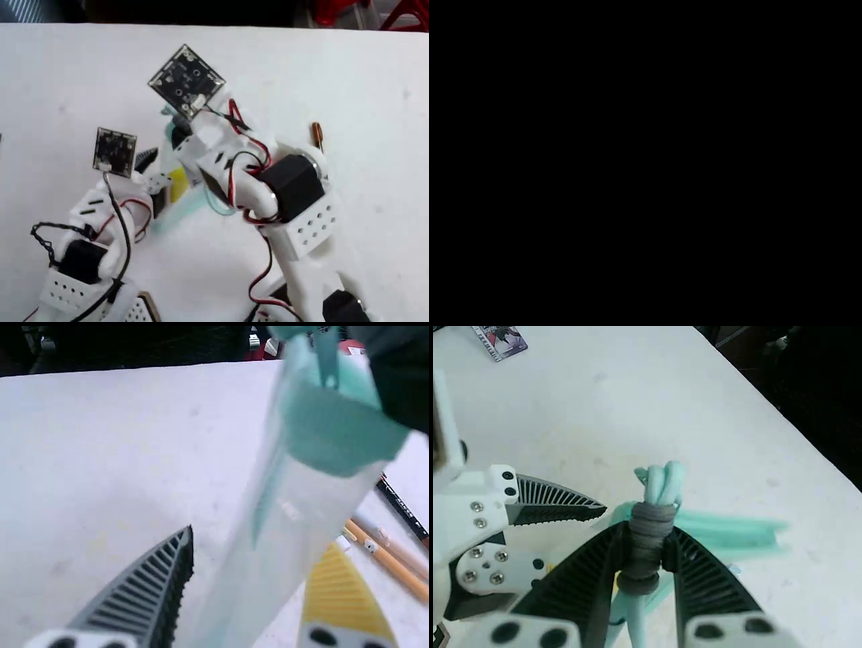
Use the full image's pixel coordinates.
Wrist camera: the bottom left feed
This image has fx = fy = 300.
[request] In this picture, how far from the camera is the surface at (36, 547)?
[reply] 25.2 cm.
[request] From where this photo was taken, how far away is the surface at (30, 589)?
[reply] 23.2 cm.
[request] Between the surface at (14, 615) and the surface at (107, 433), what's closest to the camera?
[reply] The surface at (14, 615).
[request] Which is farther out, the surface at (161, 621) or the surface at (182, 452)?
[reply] The surface at (182, 452).
